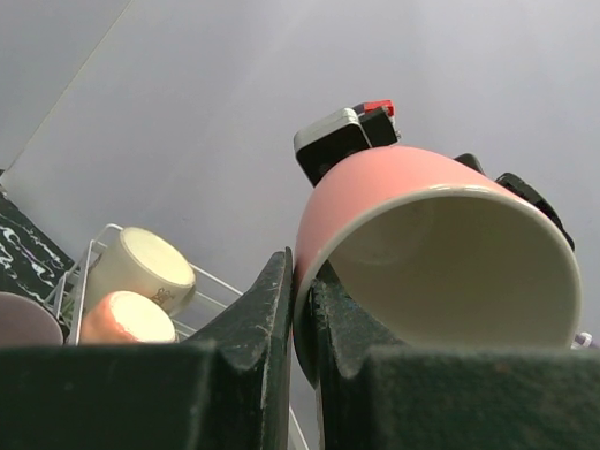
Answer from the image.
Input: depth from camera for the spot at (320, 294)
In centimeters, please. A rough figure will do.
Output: Its depth is about 11cm.
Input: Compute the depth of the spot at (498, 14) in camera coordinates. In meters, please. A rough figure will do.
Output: I'd say 0.59m.
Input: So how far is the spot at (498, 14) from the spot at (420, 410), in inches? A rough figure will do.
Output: The distance is about 27in.
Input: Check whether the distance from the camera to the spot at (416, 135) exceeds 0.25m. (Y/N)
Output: Y
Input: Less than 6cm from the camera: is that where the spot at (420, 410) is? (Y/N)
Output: Y
